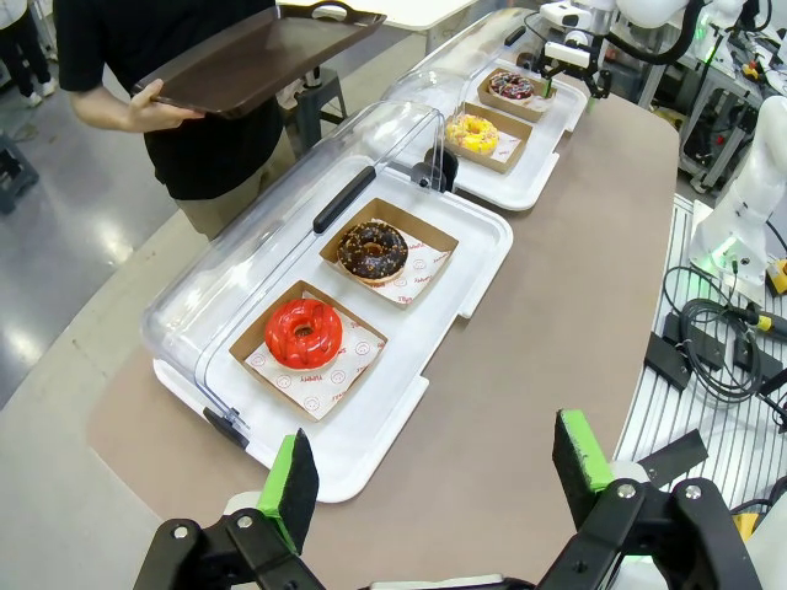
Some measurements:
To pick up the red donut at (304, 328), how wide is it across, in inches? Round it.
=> 4 inches.
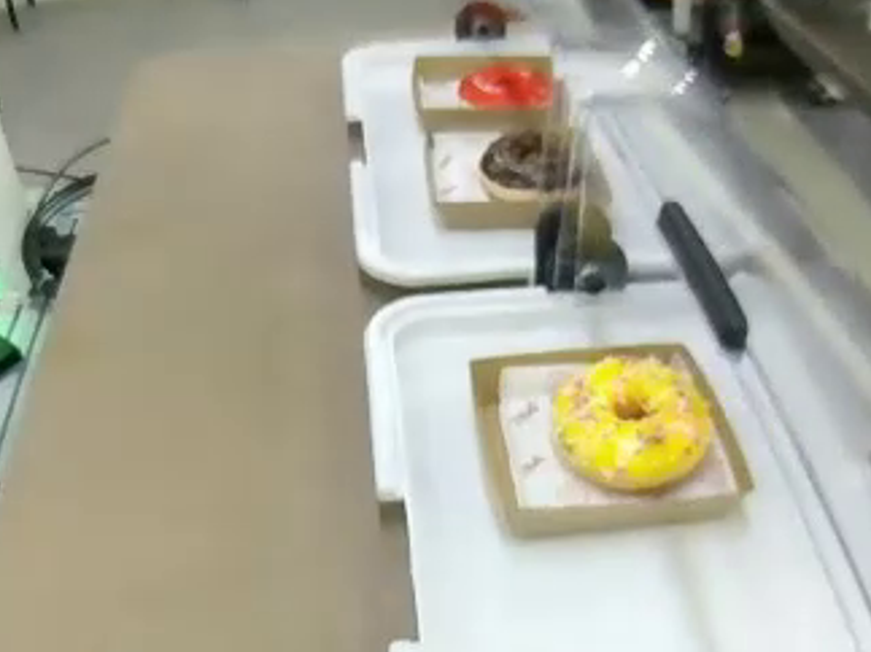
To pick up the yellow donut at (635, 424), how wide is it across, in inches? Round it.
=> 4 inches.
